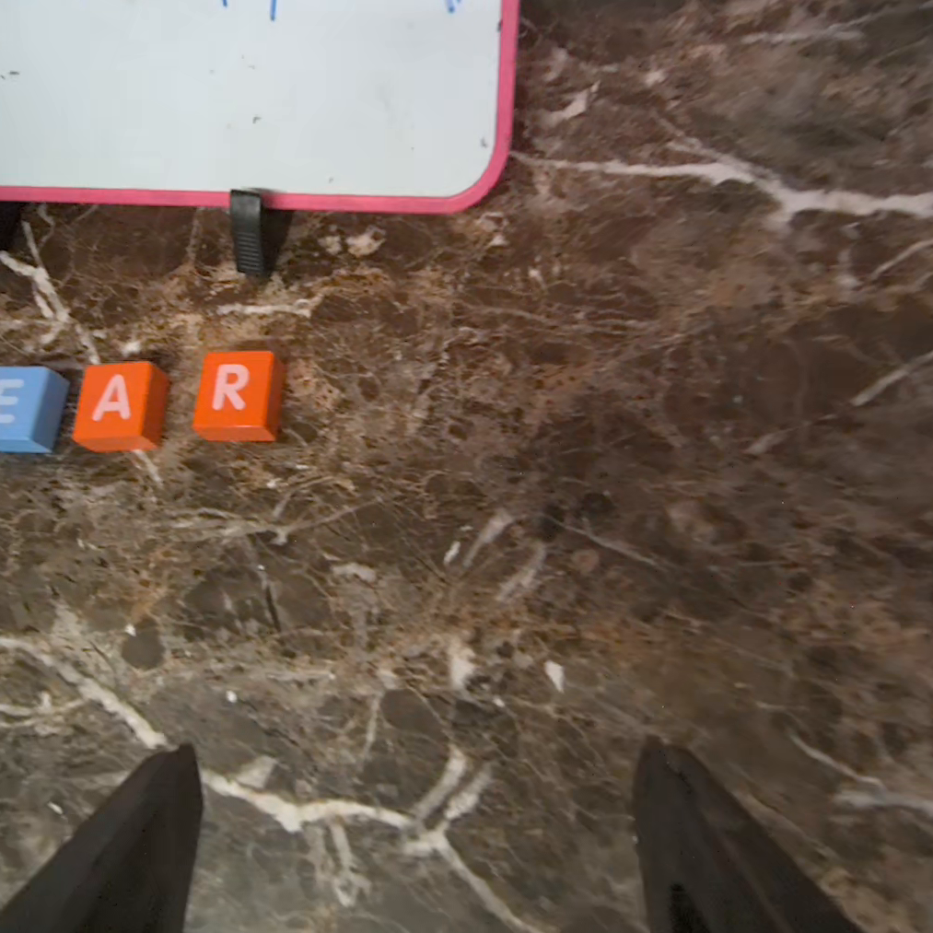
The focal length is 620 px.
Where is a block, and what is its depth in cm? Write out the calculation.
Pixel: (245, 376)
Edge pixels: (237, 440), (239, 352)
Span in pixels = sqrt((239 - 237)**2 + (440 - 352)**2) = 88 px
Real span ~ 3.2 cm
Distance = focal length * real span / span in pixels = 620 * 3.2 / 88 = 22.5 cm
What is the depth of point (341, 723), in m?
0.208
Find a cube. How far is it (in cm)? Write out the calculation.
Pixel: (122, 399)
Edge pixels: (79, 400), (163, 412)
Span in pixels = sqrt((163 - 79)**2 + (412 - 400)**2) = 85 px
Real span ~ 3.3 cm
Distance = focal length * real span / span in pixels = 620 * 3.3 / 85 = 24.1 cm
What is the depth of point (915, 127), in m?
0.249
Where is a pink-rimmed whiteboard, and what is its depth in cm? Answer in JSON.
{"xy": [166, 34], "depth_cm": 23.0}
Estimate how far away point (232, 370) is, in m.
0.242
